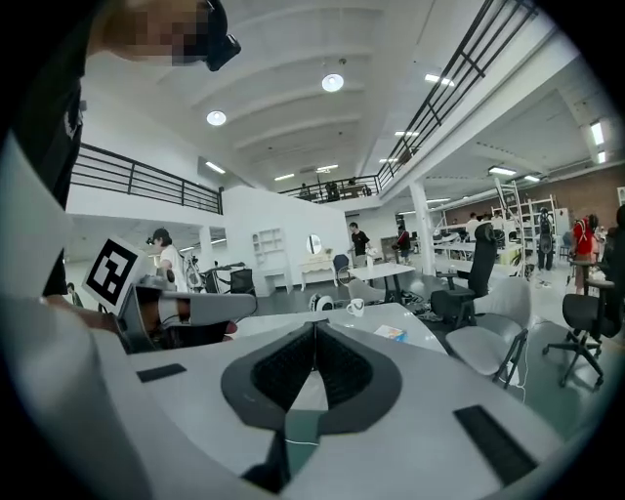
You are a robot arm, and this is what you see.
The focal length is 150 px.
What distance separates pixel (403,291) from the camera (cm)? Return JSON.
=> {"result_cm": 257.8}
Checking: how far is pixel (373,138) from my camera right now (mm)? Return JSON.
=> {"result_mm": 4911}
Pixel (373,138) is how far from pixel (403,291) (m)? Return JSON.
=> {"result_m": 5.953}
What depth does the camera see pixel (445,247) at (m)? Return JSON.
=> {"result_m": 2.474}
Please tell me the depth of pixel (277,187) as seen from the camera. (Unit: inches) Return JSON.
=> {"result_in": 332.3}
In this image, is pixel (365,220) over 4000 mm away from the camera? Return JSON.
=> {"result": true}
